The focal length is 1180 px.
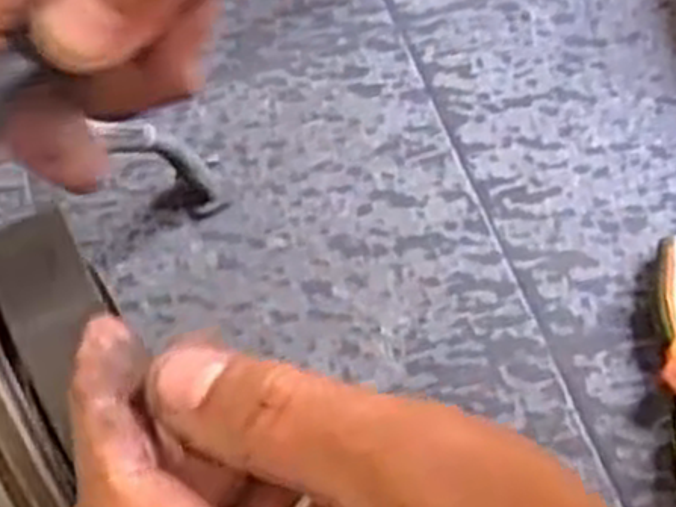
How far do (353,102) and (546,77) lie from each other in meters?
0.142

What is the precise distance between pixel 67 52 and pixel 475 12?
0.683m

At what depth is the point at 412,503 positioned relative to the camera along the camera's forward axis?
0.228 metres

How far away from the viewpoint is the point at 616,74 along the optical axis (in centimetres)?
84.9

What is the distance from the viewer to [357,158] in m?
0.842

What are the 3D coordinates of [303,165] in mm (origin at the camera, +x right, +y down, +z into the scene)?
(-25, -62, 844)

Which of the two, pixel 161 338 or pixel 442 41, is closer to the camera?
pixel 161 338

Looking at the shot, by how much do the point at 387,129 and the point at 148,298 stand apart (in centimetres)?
21.0

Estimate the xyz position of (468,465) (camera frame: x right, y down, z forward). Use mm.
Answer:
(26, 42, 235)

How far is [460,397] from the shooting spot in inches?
28.97

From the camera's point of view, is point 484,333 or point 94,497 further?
point 484,333

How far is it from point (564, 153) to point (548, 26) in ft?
0.389

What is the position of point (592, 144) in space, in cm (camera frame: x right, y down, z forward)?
(17.7, -7.6, 82.1)

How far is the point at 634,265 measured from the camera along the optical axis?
76.4cm

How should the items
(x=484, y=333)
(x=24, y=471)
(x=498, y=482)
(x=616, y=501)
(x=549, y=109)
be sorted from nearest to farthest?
(x=498, y=482) → (x=24, y=471) → (x=616, y=501) → (x=484, y=333) → (x=549, y=109)

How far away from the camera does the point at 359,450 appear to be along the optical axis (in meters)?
0.232

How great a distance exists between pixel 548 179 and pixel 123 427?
60.3 centimetres

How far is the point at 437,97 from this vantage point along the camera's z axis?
2.818 ft

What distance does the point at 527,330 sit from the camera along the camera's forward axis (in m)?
0.749

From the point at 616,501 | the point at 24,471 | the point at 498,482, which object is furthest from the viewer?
the point at 616,501

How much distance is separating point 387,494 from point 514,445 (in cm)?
3.3

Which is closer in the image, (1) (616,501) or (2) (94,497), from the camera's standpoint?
(2) (94,497)

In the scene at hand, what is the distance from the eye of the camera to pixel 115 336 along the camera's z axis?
10.24 inches
